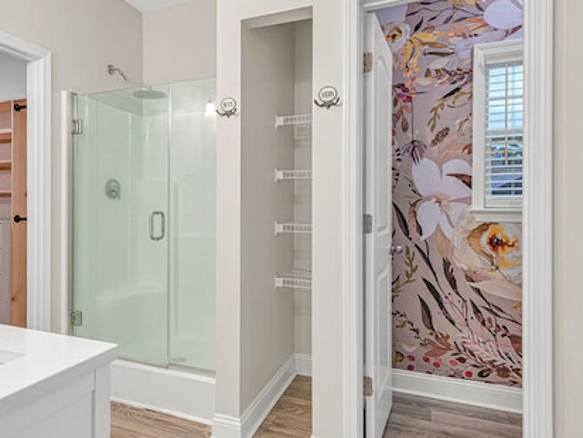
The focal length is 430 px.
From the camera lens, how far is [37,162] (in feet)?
7.91

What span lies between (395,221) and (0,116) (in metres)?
3.66

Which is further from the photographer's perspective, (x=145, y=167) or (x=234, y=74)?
(x=145, y=167)

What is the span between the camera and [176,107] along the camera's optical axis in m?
2.43

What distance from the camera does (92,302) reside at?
8.49 ft

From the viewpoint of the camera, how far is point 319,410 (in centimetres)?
193

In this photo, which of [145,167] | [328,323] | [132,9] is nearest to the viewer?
[328,323]

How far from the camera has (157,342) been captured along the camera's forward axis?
8.05 feet

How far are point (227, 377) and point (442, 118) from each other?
1.88 metres

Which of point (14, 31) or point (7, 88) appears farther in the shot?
point (7, 88)

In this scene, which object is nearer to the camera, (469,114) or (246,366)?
(246,366)

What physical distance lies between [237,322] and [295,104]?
62.7 inches

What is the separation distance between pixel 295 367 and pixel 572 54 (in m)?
2.30

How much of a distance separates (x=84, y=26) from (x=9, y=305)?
2277mm

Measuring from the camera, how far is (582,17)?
1.43 meters

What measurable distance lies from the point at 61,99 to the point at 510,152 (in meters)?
2.65

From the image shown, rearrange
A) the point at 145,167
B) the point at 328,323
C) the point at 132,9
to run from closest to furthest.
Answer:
the point at 328,323
the point at 145,167
the point at 132,9

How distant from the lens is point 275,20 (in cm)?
201

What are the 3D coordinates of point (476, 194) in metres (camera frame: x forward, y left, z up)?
(2.58, -1.01, 0.14)

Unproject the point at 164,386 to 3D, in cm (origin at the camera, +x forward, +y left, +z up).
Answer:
(233, 71, -93)

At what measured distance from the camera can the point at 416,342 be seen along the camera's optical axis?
2735 mm

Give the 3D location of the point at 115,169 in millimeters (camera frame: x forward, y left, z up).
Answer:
(2561, 1114, 311)

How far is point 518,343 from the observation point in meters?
2.57
